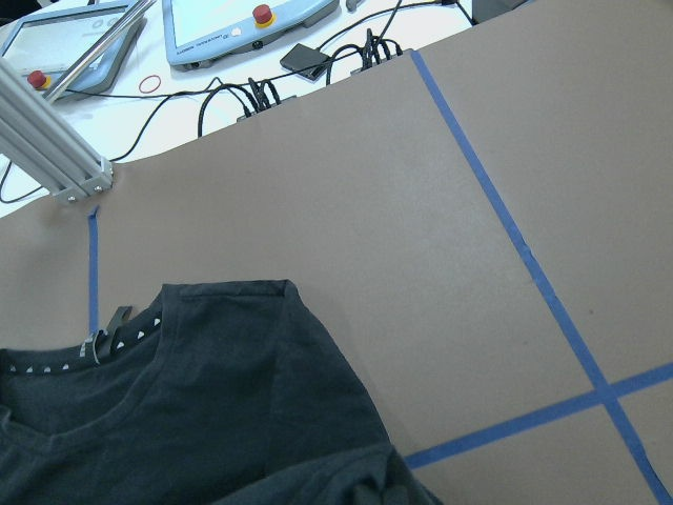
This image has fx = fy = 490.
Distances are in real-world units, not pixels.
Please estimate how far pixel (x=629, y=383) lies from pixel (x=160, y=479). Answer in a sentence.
That's roughly 35.1 cm.
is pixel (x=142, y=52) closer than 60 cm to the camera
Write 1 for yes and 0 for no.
0
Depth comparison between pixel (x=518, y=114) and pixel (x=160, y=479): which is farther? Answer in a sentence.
Pixel (x=518, y=114) is the farther one.
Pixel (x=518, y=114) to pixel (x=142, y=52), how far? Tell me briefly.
About 69.5 cm, straight-line.
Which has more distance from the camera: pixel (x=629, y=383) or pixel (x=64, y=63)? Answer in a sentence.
Pixel (x=64, y=63) is further away.
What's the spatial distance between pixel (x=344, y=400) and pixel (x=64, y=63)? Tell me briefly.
~81.9 cm
